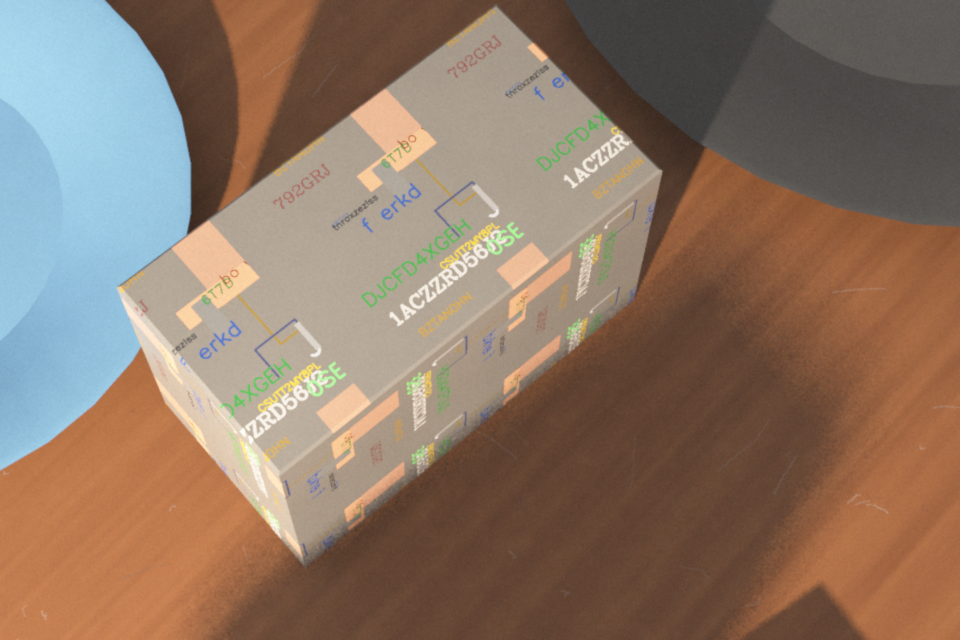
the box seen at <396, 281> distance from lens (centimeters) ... 46
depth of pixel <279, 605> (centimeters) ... 51
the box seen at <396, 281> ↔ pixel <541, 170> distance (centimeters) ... 5
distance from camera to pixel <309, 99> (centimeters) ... 57
